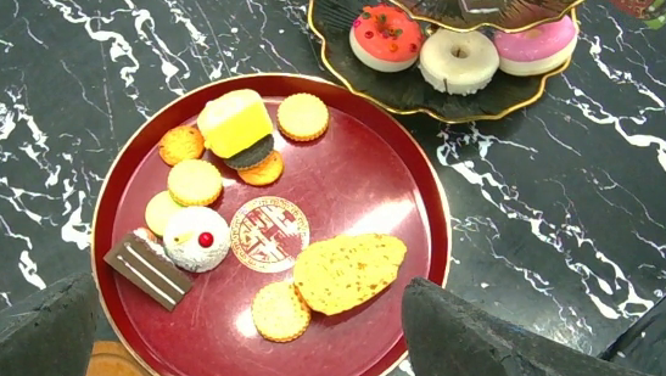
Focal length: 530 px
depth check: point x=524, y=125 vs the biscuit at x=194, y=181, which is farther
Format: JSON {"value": "point x=524, y=125"}
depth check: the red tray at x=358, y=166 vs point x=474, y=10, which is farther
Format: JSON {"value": "red tray at x=358, y=166"}
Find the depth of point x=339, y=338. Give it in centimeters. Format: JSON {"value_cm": 42.9}
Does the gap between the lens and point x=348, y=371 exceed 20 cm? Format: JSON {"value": true}
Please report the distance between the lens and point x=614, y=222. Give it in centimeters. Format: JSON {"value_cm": 49.6}
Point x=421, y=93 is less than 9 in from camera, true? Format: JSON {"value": false}
